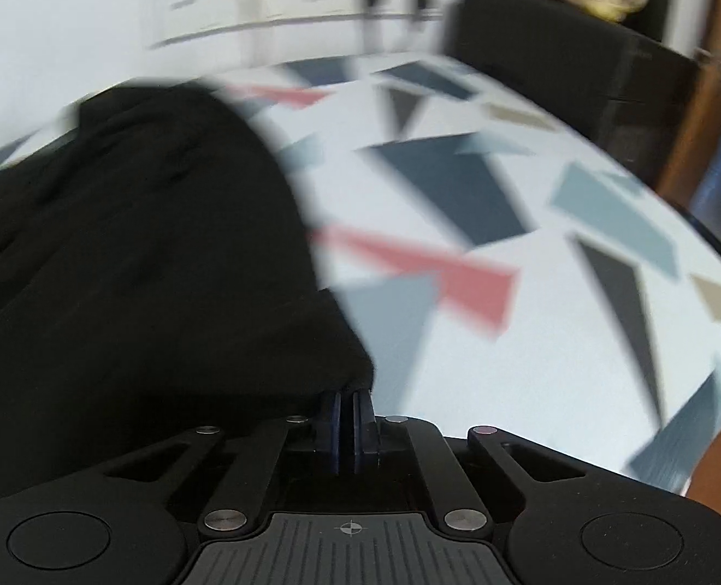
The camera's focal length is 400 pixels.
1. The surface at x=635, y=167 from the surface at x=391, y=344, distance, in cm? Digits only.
55.2
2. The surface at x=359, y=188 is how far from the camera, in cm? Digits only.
28.3
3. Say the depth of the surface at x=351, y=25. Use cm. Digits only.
49.4
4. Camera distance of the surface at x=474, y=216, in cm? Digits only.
27.0
